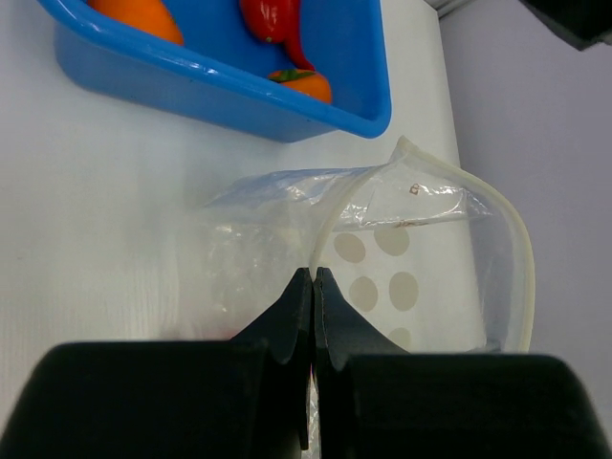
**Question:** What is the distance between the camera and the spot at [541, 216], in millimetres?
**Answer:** 666 mm

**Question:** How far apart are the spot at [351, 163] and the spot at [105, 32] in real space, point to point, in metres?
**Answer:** 0.360 m

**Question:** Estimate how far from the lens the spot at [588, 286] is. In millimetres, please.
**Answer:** 609 mm

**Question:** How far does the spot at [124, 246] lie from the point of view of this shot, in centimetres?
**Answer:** 31.1 cm

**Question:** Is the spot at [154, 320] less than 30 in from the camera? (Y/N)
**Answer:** Y

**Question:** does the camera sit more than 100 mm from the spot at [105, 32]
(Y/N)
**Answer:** Y

